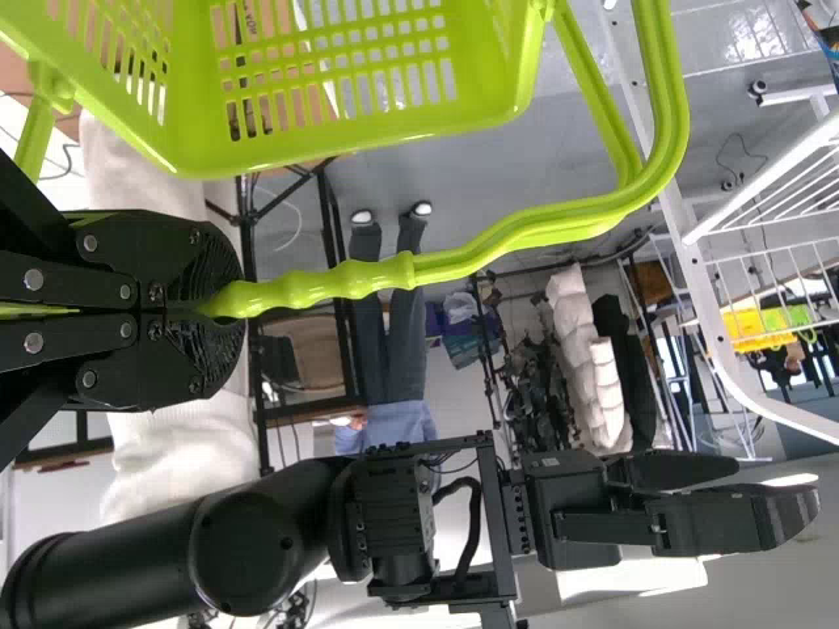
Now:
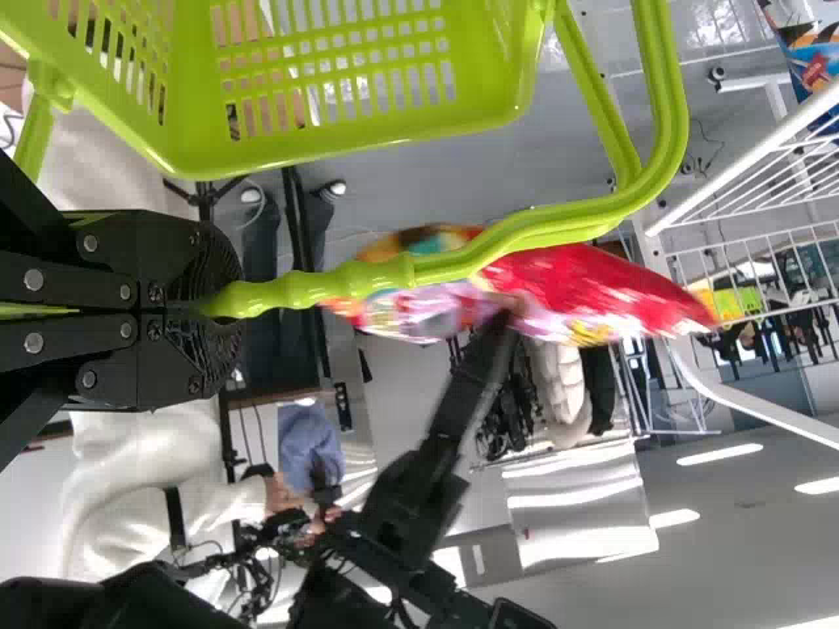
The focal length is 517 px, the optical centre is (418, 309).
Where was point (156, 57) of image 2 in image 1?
moved
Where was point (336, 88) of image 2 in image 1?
moved
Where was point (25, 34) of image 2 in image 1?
moved
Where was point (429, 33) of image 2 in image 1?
moved
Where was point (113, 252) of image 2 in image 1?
on the gripper
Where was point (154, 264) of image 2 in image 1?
on the gripper
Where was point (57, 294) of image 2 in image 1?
on the gripper
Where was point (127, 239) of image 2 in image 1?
on the gripper
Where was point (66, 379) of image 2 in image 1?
on the gripper
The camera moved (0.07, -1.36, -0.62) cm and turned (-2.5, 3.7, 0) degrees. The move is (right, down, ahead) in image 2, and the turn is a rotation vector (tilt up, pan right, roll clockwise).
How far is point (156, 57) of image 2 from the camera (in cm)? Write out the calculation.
In image 1: it moved, so can't triangulate
Estimated depth ≈ 29.8 cm
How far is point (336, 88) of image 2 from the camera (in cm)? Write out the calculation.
In image 1: it moved, so can't triangulate
Estimated depth ≈ 34.1 cm
